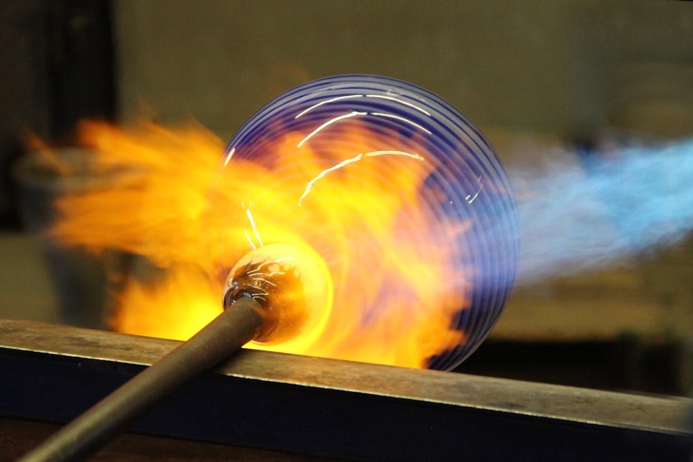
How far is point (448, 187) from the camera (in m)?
2.10
